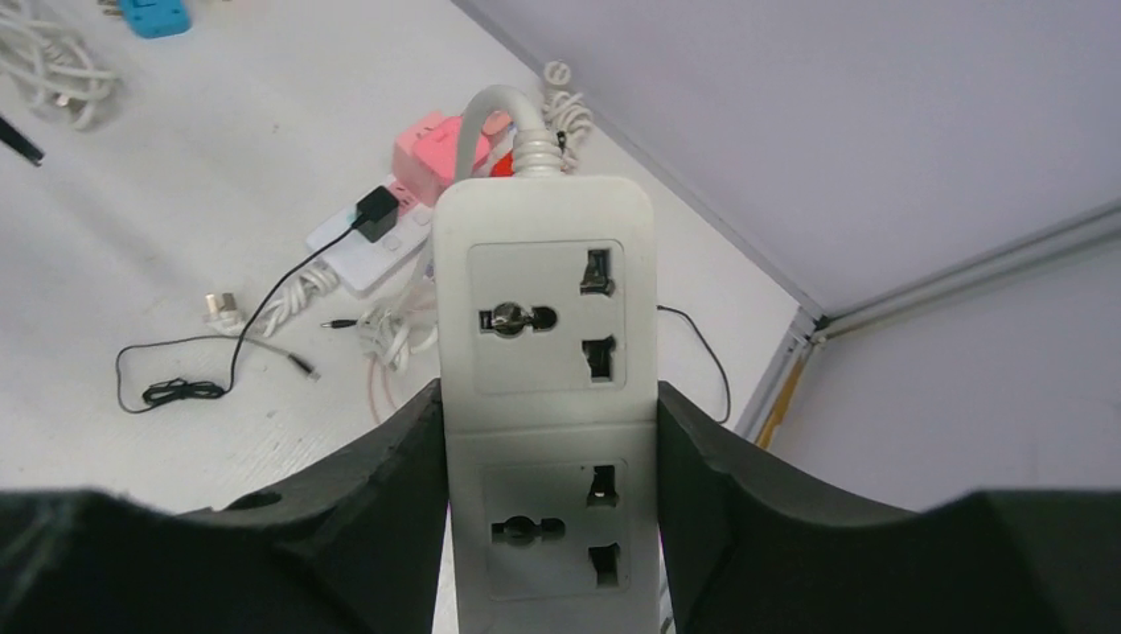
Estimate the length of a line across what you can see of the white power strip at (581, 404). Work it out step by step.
True span ≈ 4.6 cm
Edge pixels: (443, 406), (656, 403)
Apparent span = √((656 − 443)² + (406 − 403)²) = 213 px
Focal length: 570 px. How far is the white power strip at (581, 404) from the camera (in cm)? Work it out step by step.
Depth = focal length × true span / apparent span = 570 × 4.6 / 213 = 12.3 cm
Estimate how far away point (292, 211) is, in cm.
58.7
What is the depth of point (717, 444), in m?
0.097
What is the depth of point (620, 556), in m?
0.129
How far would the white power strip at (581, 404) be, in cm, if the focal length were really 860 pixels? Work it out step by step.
Depth = focal length × true span / apparent span = 860 × 4.6 / 213 = 18.6 cm
